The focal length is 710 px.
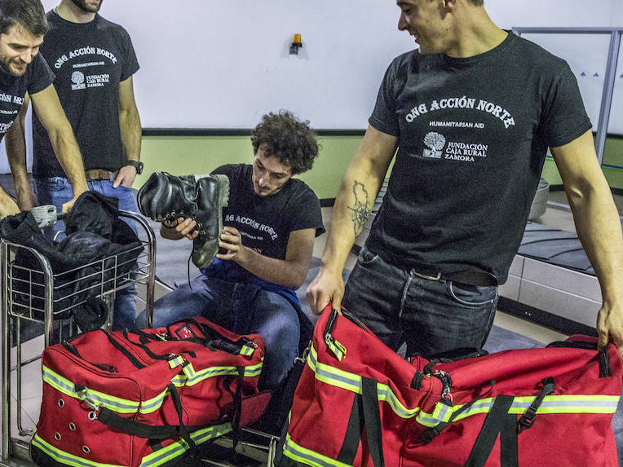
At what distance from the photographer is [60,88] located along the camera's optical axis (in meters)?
2.84

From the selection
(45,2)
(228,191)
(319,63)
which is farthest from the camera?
(319,63)

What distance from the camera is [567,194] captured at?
6.10 ft

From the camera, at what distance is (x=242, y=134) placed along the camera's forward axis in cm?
715

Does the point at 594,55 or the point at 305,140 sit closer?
the point at 305,140

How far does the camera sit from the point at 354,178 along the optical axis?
205 cm

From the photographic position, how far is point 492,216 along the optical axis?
6.20ft

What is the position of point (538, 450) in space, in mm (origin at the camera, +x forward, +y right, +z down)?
(1732, 518, 502)

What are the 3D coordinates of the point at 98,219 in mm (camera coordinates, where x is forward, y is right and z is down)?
(2000, -622, -40)

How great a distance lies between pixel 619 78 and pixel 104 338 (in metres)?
9.84

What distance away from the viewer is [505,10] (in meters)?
9.15

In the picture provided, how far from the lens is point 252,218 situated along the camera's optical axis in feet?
8.15

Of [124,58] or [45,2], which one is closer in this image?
[124,58]

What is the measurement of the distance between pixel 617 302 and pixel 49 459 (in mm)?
1486

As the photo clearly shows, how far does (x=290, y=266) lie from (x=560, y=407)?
0.98 metres

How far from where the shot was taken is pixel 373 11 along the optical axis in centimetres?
790

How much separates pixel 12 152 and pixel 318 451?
174cm

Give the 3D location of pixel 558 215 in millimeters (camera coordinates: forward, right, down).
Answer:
(8318, 2710, -205)

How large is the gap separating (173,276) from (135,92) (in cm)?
318

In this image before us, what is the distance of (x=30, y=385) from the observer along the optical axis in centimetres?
303

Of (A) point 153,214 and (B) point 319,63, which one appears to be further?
(B) point 319,63

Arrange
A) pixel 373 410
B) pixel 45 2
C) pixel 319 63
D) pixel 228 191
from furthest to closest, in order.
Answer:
1. pixel 319 63
2. pixel 45 2
3. pixel 228 191
4. pixel 373 410

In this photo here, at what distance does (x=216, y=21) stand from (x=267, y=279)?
4890 millimetres
